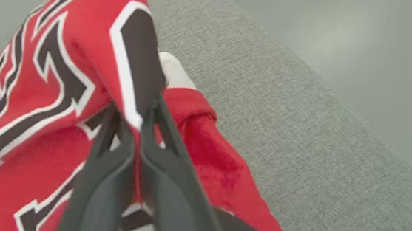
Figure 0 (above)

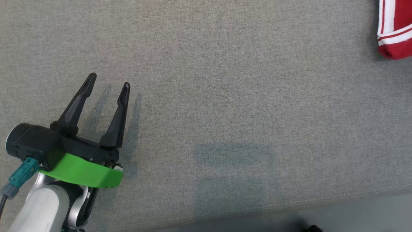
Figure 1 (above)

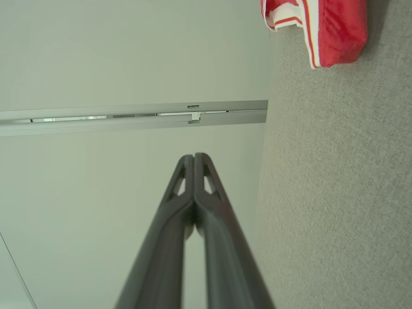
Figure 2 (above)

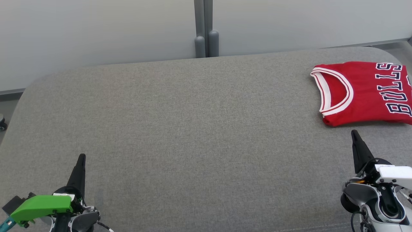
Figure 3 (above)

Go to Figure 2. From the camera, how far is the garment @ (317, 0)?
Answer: Roughly 0.165m
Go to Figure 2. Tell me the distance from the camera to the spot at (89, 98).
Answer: Roughly 0.450m
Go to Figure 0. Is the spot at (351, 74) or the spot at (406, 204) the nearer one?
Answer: The spot at (406, 204)
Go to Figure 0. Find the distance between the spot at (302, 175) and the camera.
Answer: Roughly 0.224m
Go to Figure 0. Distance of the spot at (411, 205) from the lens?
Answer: Roughly 0.224m
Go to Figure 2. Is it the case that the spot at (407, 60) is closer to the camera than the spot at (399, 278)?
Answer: Yes
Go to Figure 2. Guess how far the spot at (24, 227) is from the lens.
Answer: Roughly 0.565m
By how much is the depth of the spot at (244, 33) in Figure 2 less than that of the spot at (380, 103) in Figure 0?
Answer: 0.233m
